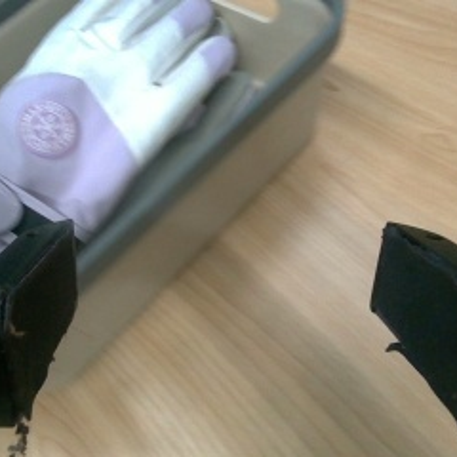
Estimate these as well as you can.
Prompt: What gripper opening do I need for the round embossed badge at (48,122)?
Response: That'd be about 2.8 centimeters.

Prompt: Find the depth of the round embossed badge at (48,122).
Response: I'd estimate 21.4 centimeters.

